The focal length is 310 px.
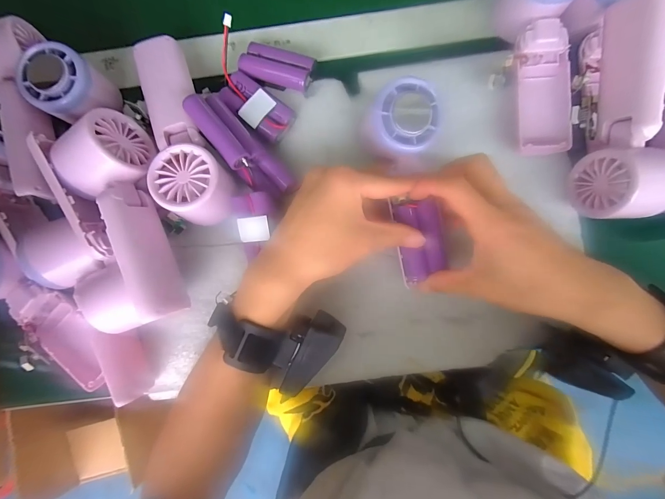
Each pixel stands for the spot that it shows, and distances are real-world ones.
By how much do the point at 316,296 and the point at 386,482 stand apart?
0.512ft

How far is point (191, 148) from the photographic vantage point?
240mm

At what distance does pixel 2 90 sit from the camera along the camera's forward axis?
257 mm

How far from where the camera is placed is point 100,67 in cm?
30.8

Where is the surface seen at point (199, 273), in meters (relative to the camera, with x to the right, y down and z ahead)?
(-0.124, 0.023, 0.289)

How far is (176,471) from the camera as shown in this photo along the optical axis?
0.232m

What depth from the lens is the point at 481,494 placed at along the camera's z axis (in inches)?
9.04

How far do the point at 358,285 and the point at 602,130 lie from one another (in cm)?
24.2

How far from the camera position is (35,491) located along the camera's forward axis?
545mm

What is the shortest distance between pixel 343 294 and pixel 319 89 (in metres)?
0.195

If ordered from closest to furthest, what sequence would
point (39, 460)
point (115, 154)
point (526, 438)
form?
point (115, 154)
point (526, 438)
point (39, 460)

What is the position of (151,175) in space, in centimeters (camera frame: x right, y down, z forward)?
(-13.8, -5.7, 23.5)

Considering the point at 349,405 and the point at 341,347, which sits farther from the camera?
the point at 349,405

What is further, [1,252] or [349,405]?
[349,405]

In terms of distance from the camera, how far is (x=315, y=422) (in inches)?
14.76

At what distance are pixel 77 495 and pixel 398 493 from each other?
4.549 ft

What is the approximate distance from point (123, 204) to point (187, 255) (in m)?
0.069

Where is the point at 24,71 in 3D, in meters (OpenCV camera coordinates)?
(-0.253, -0.146, 0.253)

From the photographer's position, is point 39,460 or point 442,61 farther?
point 39,460

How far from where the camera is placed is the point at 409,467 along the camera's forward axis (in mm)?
256

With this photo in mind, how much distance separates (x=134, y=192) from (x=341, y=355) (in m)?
0.222

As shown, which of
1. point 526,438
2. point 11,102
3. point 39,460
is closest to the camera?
point 11,102

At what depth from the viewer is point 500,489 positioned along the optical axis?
0.230 meters
